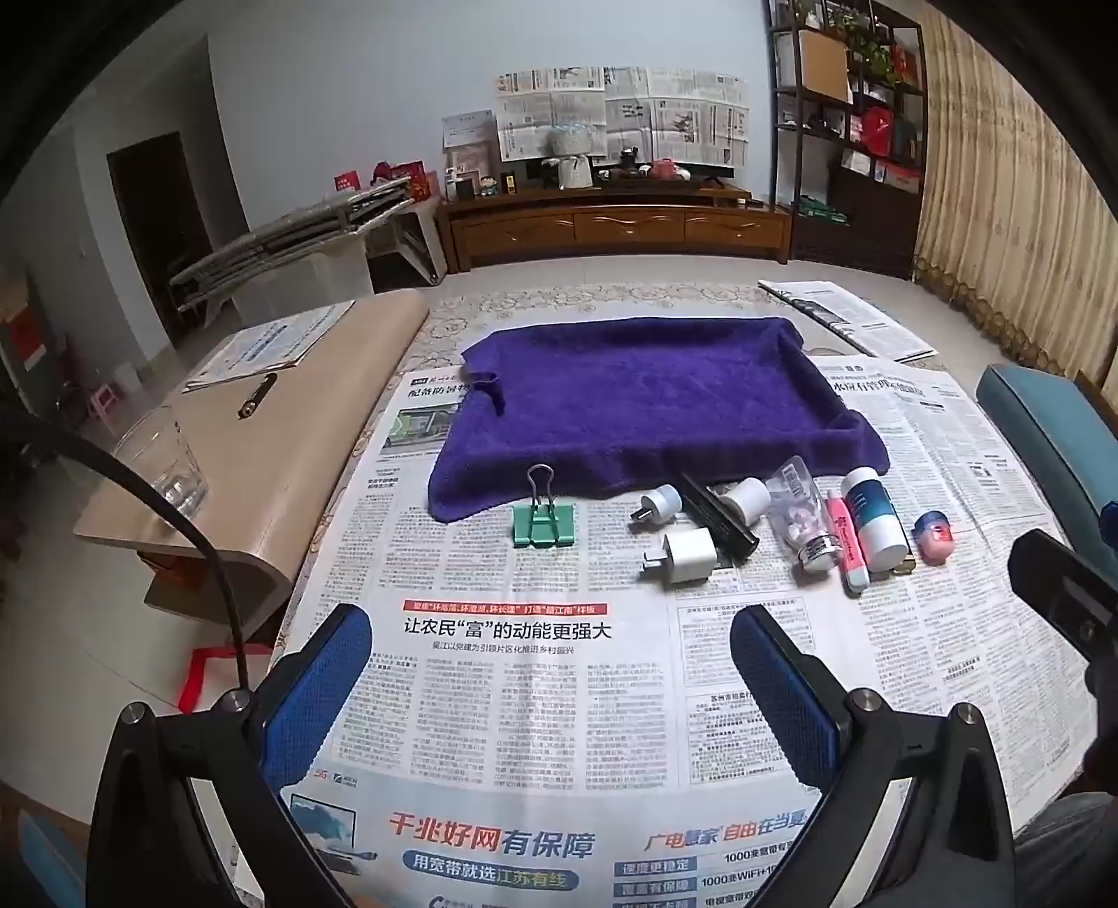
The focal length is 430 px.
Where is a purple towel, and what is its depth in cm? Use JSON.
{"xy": [622, 405], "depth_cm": 38.1}
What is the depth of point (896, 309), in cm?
148.3
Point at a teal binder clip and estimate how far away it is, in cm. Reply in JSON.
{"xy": [541, 524], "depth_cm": 28.8}
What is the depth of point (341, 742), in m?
0.20
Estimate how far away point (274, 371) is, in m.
0.44
